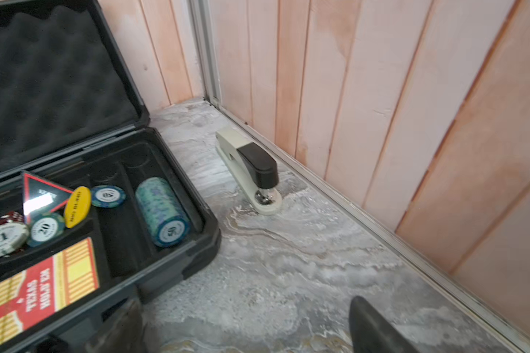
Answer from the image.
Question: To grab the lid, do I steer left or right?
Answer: left

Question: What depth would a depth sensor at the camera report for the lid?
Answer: 13.7 inches

